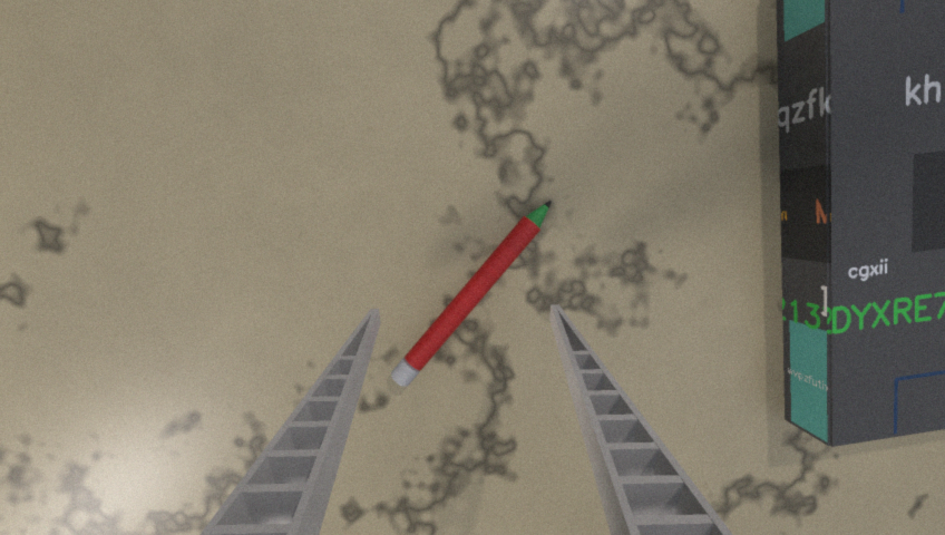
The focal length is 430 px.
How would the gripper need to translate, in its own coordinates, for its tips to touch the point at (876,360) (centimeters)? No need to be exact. 17 centimeters right, 3 centimeters down and 1 centimeter forward in the gripper frame.
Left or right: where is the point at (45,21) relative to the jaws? Looks like left.
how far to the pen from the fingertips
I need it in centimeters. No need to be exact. It's 2 centimeters.
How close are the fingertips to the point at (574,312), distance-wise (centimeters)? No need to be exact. 6 centimeters, roughly.
